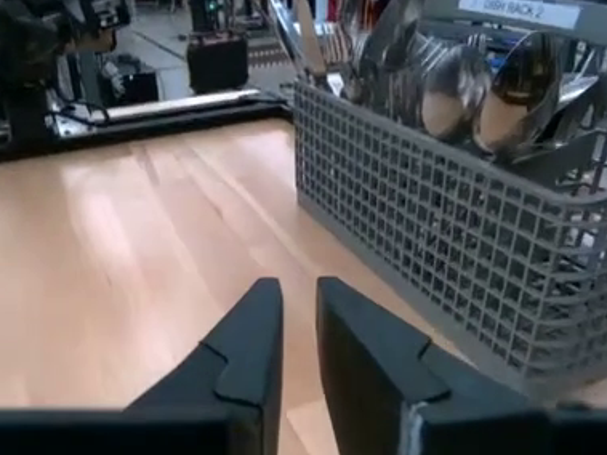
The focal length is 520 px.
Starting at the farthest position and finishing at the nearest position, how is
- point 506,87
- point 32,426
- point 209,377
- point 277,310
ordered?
point 506,87, point 277,310, point 209,377, point 32,426

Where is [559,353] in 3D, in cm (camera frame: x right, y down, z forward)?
(13.9, 6.9, 30.0)

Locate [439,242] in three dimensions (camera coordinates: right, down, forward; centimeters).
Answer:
(8.7, 1.0, 34.8)

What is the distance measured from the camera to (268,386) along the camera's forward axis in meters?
0.07

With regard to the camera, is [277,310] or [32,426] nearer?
[32,426]

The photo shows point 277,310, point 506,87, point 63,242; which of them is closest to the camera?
point 277,310

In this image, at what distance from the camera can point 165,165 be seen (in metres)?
0.63

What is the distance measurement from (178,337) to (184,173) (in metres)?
0.30

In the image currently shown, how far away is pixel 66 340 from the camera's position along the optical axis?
34.2 cm

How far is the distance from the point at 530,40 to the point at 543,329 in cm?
15.0

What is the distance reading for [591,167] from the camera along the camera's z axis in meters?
0.32

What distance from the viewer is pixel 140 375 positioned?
31.7 cm

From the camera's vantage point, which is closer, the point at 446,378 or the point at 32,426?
the point at 32,426

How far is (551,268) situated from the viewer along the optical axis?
27.2cm

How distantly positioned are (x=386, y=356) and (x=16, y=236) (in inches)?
19.24

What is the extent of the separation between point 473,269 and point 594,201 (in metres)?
0.08

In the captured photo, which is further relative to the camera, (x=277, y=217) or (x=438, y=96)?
(x=277, y=217)

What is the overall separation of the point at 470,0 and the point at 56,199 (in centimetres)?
44.4

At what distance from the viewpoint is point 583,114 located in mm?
320

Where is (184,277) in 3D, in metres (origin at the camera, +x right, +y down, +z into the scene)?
(-0.096, 0.041, 0.412)

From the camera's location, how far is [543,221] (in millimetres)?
272

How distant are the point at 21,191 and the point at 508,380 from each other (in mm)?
522

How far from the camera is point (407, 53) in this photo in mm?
458
